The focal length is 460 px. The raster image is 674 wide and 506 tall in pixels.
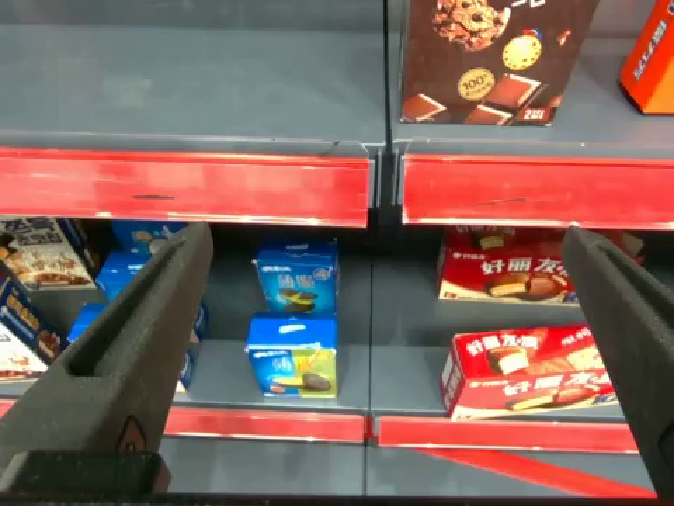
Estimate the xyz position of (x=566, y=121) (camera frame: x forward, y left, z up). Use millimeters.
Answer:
(273, -140, 80)

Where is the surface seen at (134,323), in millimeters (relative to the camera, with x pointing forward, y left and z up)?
(90, 39, -14)

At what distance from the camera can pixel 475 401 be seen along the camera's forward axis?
51.8cm

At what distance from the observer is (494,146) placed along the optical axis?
265mm

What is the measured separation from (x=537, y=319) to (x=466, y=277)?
120mm

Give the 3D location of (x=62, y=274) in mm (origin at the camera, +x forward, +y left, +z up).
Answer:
(662, 386, -31)

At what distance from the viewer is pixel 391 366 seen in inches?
23.99

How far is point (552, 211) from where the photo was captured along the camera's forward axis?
27.0 centimetres

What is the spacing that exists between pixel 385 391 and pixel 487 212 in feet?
1.237

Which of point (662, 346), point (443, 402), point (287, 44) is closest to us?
point (662, 346)

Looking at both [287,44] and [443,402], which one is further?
[443,402]

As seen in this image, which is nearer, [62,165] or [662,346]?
[662,346]

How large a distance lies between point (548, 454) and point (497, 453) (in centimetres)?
6.8

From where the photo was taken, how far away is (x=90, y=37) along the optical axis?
360mm

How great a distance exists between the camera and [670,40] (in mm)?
247

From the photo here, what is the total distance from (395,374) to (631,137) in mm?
421

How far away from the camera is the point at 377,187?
288mm

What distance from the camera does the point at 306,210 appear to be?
0.940 feet

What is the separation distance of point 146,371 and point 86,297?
671 mm

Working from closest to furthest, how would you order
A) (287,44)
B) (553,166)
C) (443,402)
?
1. (553,166)
2. (287,44)
3. (443,402)

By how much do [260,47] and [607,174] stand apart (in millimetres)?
262

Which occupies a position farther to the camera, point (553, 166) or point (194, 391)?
point (194, 391)

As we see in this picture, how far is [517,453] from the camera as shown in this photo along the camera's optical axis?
24.46 inches
